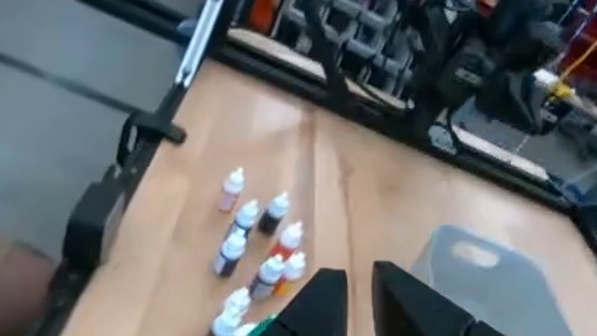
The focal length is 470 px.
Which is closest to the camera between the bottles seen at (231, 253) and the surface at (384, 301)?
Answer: The surface at (384, 301).
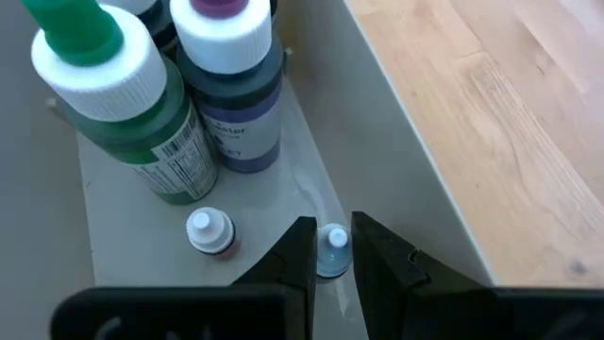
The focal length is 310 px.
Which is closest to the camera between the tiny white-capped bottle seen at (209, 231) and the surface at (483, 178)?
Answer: The tiny white-capped bottle seen at (209, 231).
